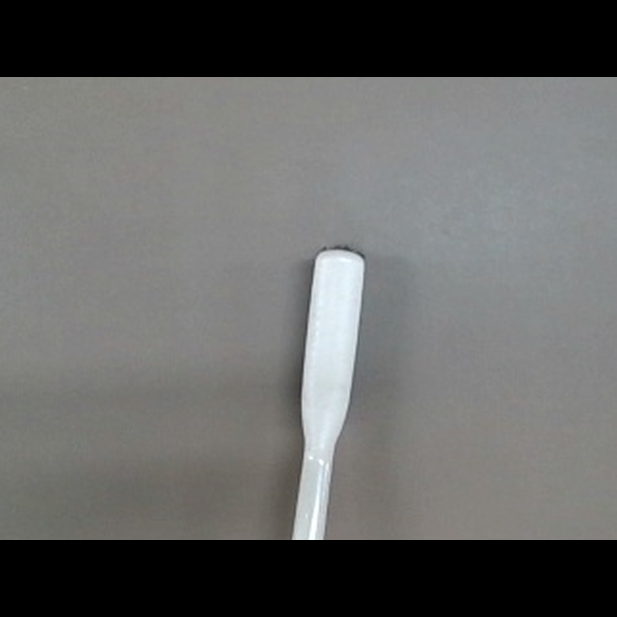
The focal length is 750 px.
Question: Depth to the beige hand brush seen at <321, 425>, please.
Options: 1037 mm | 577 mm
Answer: 577 mm

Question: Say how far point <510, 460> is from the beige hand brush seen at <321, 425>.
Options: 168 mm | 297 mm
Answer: 168 mm

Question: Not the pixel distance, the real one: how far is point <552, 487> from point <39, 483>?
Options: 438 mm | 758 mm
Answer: 438 mm

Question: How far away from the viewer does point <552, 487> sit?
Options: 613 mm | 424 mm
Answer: 613 mm

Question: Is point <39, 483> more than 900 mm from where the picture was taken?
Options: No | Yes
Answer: No

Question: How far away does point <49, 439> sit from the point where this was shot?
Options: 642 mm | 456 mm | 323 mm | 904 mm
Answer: 642 mm

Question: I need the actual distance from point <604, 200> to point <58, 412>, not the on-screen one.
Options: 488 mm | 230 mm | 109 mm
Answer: 488 mm

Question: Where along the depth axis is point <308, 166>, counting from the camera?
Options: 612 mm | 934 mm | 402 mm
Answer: 612 mm

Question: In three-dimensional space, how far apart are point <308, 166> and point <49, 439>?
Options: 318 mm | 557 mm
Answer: 318 mm

